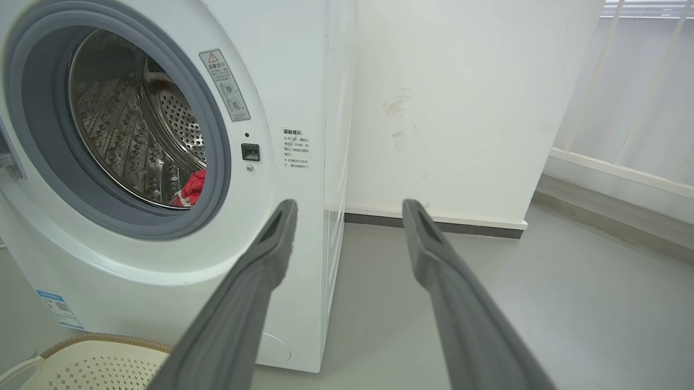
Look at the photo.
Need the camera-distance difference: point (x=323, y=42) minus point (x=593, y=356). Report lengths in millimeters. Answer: -347 millimeters
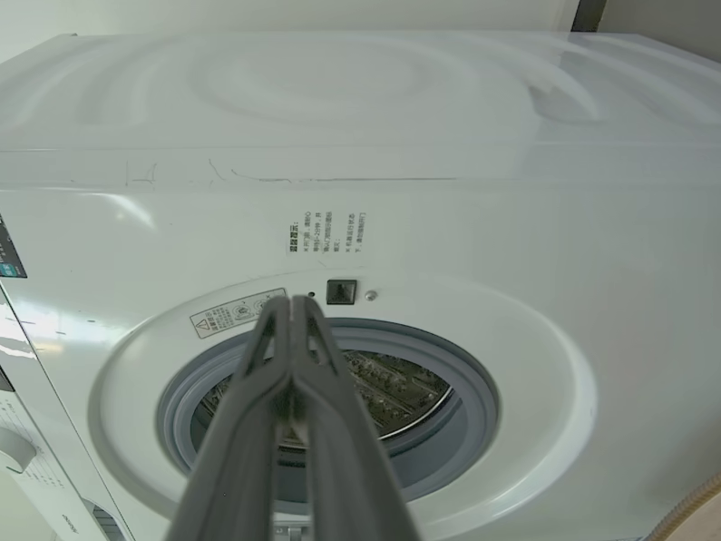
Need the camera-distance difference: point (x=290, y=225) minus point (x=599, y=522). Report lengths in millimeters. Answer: -323 millimeters
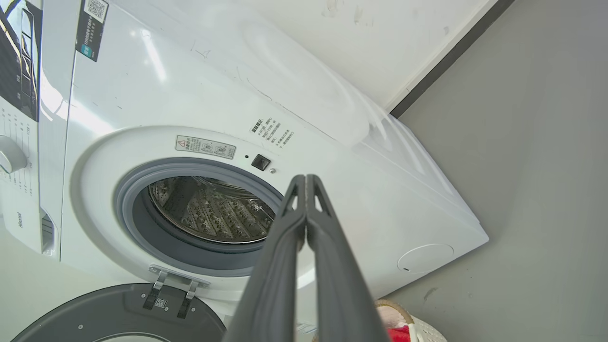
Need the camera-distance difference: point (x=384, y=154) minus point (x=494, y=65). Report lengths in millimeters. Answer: -249 millimeters
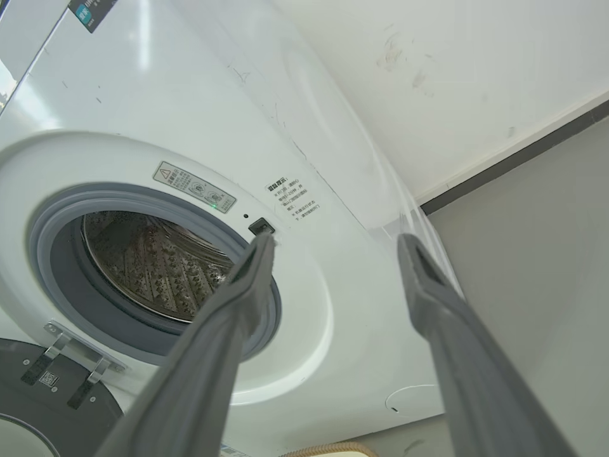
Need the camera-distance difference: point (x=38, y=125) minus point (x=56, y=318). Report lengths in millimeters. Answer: -206 millimeters
